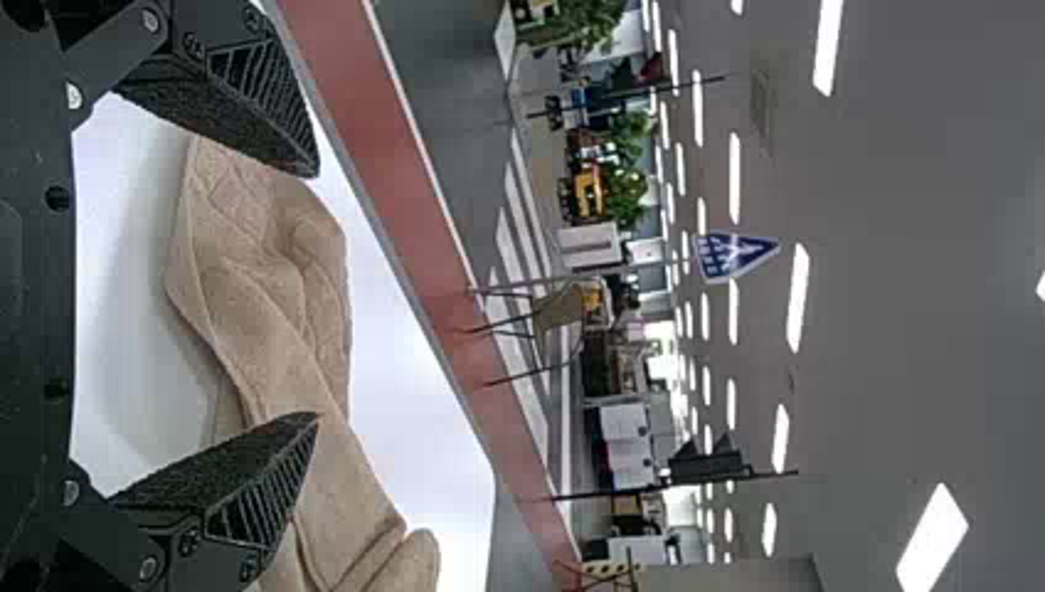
Which way should the gripper drift, left or right, to steer clear of the blue-and-white sign? Return JSON. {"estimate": "left"}
Would turning the camera to the left make the blue-and-white sign drift toward the edge of the frame? Return JSON. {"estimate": "yes"}
